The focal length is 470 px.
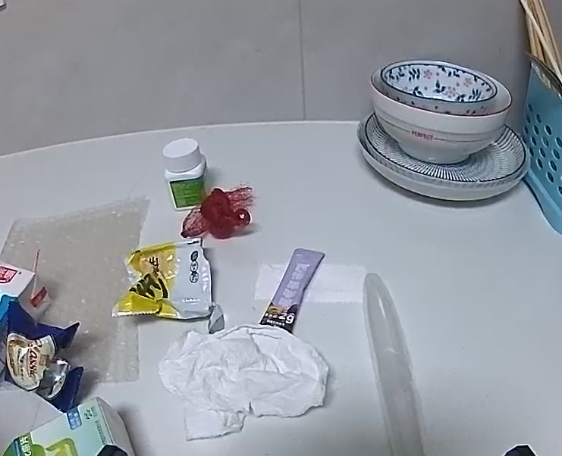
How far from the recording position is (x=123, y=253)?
444 mm

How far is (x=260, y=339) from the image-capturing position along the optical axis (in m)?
0.344

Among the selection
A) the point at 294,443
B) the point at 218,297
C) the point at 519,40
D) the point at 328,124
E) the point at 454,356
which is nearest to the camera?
the point at 294,443

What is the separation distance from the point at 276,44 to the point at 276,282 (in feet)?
0.992

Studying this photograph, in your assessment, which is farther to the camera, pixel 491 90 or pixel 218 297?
pixel 491 90

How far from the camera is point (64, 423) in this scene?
260 mm

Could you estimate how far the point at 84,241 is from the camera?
467mm

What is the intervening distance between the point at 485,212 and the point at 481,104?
4.40 inches

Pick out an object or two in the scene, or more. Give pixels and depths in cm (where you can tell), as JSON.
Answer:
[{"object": "crumpled white tissue", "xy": [249, 374], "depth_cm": 32.6}, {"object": "narrow purple sachet", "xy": [295, 287], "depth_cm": 38.7}, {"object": "yellow wrapper", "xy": [166, 283], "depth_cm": 38.2}, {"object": "long clear plastic sleeve", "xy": [397, 393]}, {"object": "plate", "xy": [442, 178], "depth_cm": 43.7}]

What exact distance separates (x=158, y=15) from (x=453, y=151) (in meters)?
0.373

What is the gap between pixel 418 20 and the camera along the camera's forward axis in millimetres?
491

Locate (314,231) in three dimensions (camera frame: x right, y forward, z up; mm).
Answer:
(31, 440, -3)

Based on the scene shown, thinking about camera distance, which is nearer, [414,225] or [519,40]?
[414,225]

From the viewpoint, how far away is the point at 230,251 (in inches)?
16.91

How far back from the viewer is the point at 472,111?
419mm

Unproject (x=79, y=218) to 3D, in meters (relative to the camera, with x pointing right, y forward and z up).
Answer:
(-0.228, 0.497, 0.019)

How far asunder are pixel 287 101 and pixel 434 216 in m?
0.247

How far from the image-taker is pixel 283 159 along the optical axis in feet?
1.765
